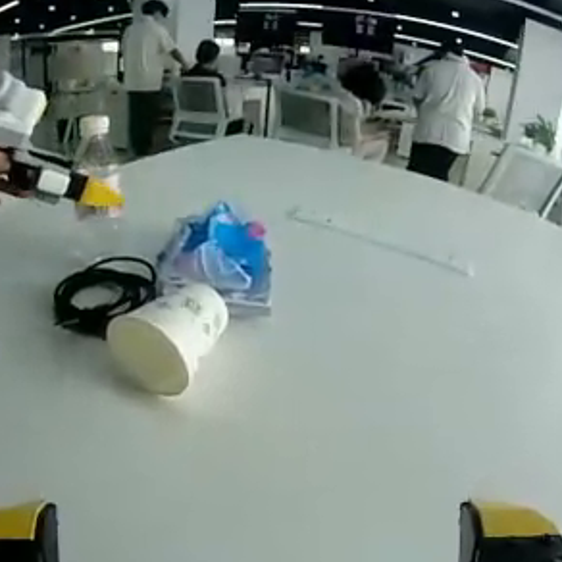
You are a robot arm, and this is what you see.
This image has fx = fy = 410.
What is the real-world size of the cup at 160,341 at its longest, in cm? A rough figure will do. Around 10 centimetres.
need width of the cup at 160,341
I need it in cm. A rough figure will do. Around 6 centimetres.
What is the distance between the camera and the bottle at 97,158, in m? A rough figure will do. Around 0.38 metres.
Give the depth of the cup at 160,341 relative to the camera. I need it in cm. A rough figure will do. Around 28 centimetres.
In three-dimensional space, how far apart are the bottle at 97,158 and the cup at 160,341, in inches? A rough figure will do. Around 9 inches.
